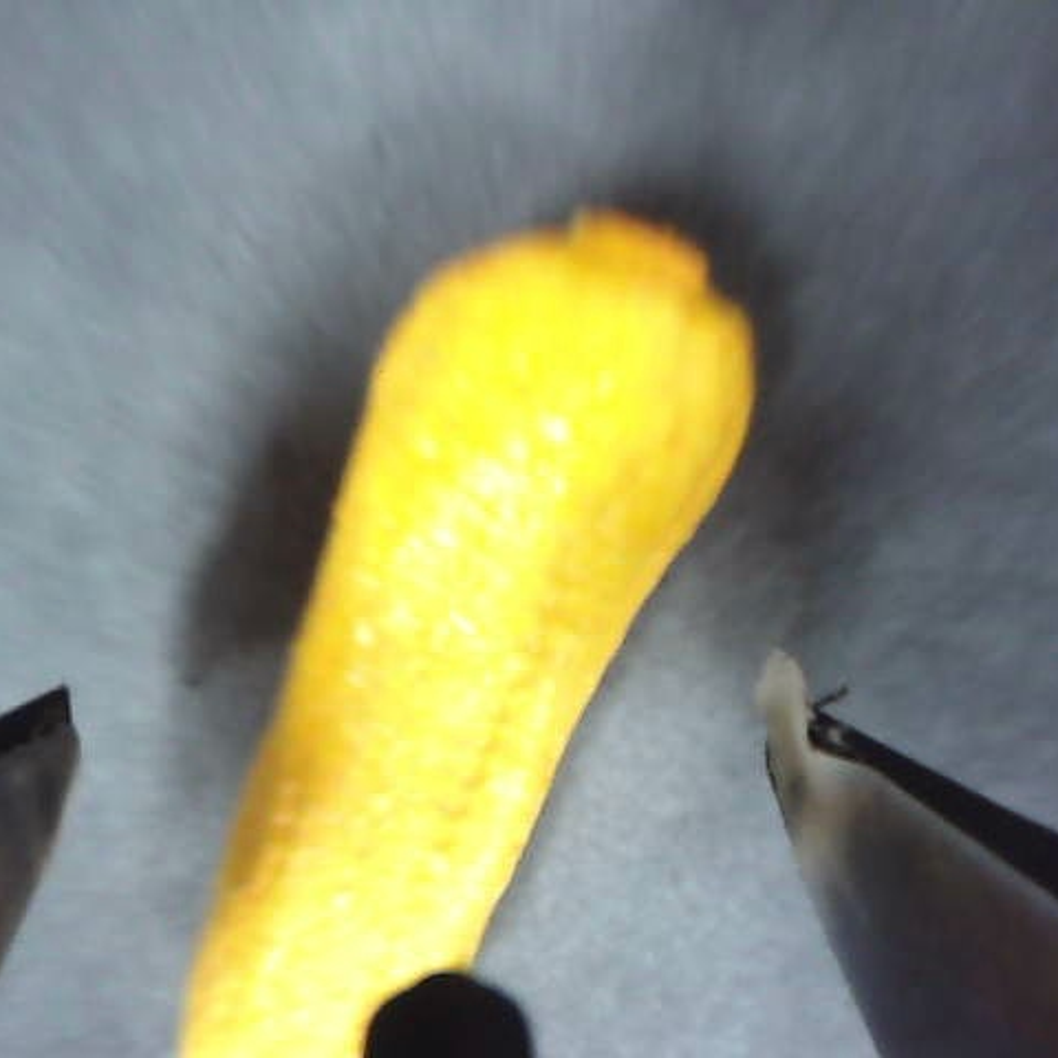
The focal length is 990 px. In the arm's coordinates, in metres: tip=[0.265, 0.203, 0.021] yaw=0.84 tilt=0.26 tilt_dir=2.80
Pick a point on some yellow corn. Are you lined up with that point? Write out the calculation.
Yellow corn: at (481, 664)
Where the gripper would land: (431, 717)
Gap right in the picture ≈ 0.006 m
Gap up in the picture ≈ 0.011 m
Picture right, in the arm's axes = (cos(yaw), sin(yaw)) = (cos(0.84), sin(0.84)) = (0.667, 0.745)
Picture up, in the arm's axes = (-sin(yaw), cos(yaw)) = (-0.745, 0.667)
Move = gap right · picture right + gap up · picture up = 0.006 · (0.667, 0.745) + 0.011 · (-0.745, 0.667) = (-0.004, 0.012) m
New position = tip + move = (0.265, 0.203) + (-0.004, 0.012) = (0.261, 0.215) m
Distance to move = √((-0.004)² + 0.012²) = 0.013 m
Lined up (within 0.02 m)? 0.013 < 0.02, so yes
